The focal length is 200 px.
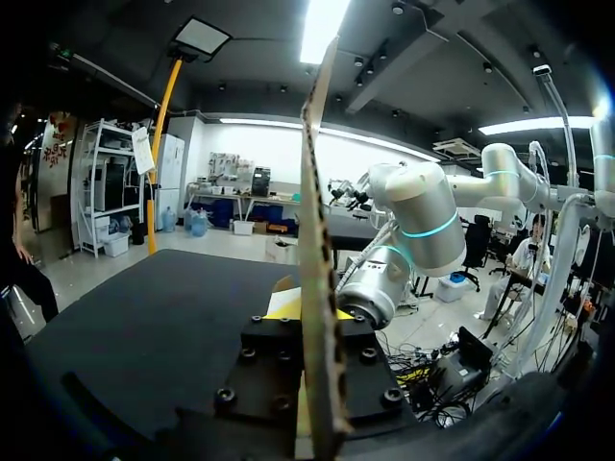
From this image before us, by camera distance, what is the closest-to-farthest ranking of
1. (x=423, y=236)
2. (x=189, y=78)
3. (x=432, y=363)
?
(x=423, y=236) < (x=432, y=363) < (x=189, y=78)

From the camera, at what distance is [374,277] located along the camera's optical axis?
0.975 ft

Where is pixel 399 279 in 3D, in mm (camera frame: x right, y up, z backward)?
(146, -87, -299)

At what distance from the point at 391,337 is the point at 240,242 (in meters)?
2.881

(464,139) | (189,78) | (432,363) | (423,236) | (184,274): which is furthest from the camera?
(464,139)

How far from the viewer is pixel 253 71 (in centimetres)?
311.9

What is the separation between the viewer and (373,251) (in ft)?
1.162

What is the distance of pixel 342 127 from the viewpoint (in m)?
4.328

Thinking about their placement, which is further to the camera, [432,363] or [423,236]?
[432,363]

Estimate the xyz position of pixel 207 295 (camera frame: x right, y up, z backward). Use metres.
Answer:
(-0.246, -0.169, -0.425)

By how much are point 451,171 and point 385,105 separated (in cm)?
297.8

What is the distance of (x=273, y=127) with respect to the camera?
4574 millimetres

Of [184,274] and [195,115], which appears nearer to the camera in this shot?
[184,274]

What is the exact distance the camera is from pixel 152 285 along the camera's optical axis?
1.276ft

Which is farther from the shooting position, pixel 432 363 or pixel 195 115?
pixel 195 115

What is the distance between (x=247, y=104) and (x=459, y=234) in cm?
497.7

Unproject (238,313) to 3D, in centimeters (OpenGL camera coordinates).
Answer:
(-14.9, -18.7, -38.3)

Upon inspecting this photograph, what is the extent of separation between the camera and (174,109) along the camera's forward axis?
137.21 inches

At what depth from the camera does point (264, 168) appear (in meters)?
4.348

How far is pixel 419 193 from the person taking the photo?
10.93 inches

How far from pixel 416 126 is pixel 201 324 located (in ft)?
19.123

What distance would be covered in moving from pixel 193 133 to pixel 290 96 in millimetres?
2467

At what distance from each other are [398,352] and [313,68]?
4216 millimetres
